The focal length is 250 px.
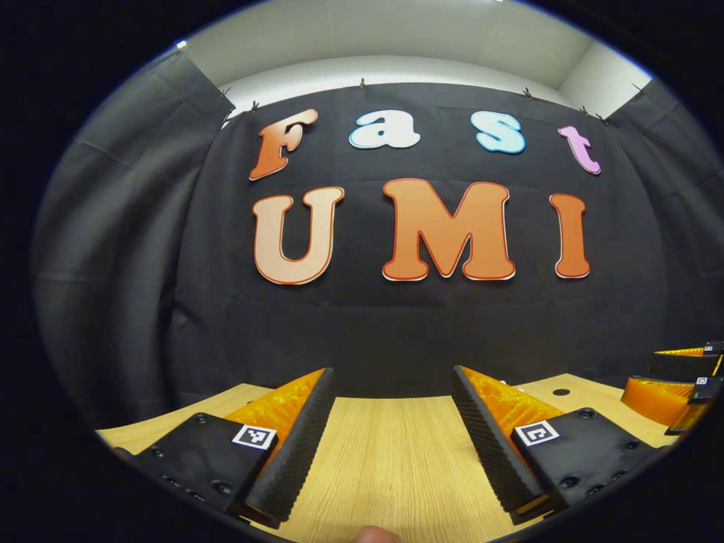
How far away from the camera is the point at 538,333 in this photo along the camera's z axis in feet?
1.67

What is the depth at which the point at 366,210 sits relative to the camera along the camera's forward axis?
24.17 inches

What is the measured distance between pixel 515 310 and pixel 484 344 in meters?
0.13

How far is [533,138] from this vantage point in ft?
1.86

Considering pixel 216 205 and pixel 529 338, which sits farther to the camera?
pixel 216 205

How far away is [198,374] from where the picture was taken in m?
0.65

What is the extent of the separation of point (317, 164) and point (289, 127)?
288mm

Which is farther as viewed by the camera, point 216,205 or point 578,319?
point 216,205

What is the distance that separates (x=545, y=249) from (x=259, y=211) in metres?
0.84

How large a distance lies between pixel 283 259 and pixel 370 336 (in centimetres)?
32.6

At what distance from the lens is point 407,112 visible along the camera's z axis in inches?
25.21

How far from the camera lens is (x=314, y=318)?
1.997 ft

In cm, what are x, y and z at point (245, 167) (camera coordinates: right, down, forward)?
(-42.6, -41.7, 71.5)

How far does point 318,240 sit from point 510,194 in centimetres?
55.6

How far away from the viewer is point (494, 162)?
22.66 inches

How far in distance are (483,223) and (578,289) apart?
38.2 cm

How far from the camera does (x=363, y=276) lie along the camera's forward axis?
595mm

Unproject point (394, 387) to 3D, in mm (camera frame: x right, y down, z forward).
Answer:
(78, 342, 558)

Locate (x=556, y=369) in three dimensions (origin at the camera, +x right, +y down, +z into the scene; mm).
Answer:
(568, 335, 488)

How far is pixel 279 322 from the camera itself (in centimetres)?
62.4
